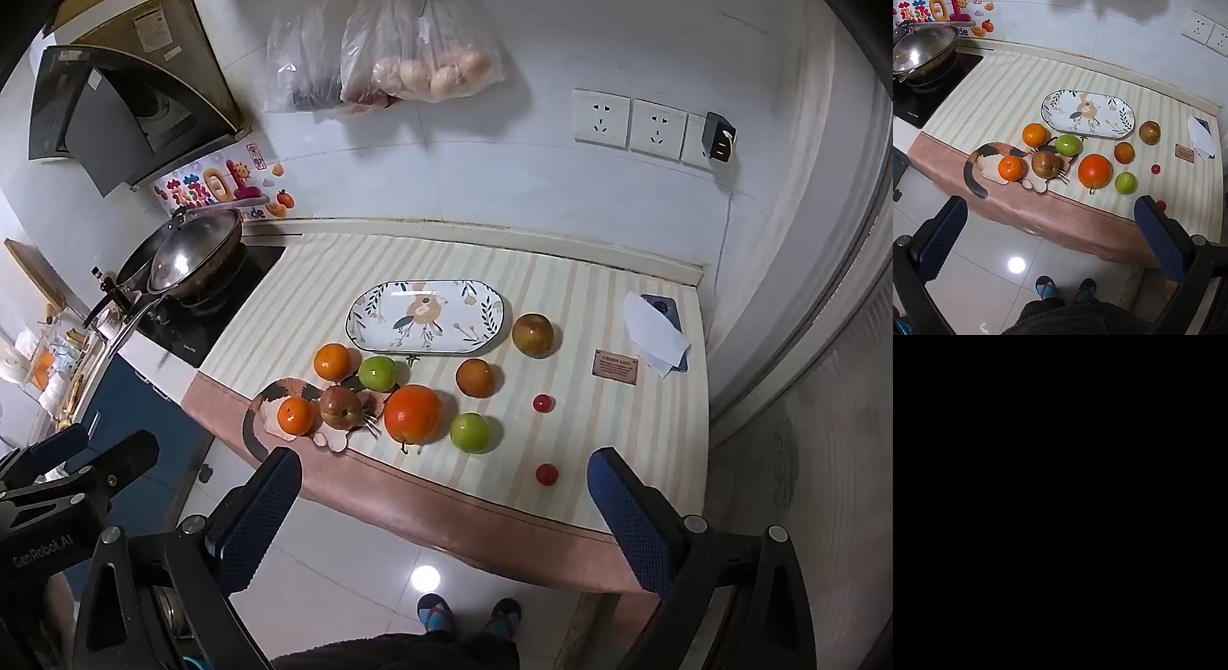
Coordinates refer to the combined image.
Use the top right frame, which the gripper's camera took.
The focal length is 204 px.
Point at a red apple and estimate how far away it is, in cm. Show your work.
Location: (1046, 164)
Opposite edges: (1031, 165), (1060, 165)
Apparent span = 1060 - 1031 = 29 px
Real span: about 6.8 cm
Depth = focal length * real span / apparent span = 204 * 6.8 / 29 = 47.8 cm
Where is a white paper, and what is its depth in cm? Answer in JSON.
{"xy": [1201, 138], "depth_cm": 52.4}
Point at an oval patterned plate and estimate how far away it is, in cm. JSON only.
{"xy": [1088, 114], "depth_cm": 59.6}
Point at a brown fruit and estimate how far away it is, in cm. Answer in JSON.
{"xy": [1149, 133], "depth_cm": 51.4}
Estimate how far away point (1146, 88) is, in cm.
67.2
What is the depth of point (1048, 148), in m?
0.54
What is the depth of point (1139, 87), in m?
0.67
